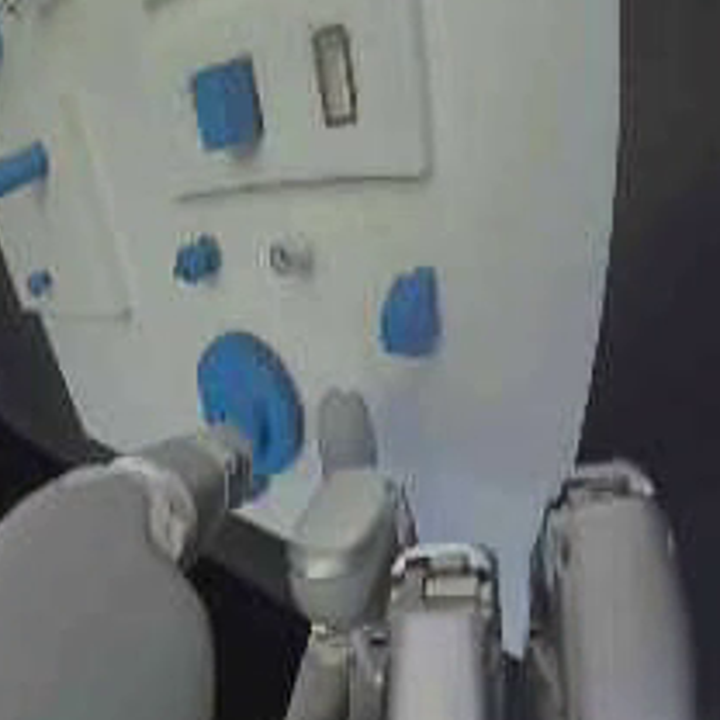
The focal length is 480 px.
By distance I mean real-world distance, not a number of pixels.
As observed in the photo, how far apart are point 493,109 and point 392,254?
52mm

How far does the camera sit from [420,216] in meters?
0.153

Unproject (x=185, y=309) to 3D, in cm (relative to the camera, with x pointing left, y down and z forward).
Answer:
(8.9, -2.3, 23.4)

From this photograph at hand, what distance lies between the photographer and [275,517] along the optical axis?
0.264 meters

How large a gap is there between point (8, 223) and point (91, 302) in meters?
0.101

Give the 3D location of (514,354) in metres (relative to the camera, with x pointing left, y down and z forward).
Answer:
(-0.051, -0.003, 0.154)

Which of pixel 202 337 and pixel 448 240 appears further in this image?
pixel 202 337

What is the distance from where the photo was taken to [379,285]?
0.562 feet

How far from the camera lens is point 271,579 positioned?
31.2 centimetres

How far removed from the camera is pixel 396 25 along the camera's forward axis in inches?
4.98

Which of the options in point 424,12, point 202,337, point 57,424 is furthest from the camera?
point 57,424

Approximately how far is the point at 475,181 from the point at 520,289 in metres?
0.029

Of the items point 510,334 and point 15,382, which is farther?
point 15,382

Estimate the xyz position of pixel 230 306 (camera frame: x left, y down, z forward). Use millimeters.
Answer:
(59, -21, 215)

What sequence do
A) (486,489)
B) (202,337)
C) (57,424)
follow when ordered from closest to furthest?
(486,489)
(202,337)
(57,424)

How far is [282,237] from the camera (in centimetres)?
18.4

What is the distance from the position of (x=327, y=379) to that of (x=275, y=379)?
0.022 metres

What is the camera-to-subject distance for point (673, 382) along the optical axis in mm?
128

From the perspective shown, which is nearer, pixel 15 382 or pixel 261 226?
pixel 261 226

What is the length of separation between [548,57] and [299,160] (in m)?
0.082

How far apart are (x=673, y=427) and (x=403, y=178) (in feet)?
0.338

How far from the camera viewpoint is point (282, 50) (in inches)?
5.66

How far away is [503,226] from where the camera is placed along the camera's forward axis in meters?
0.140
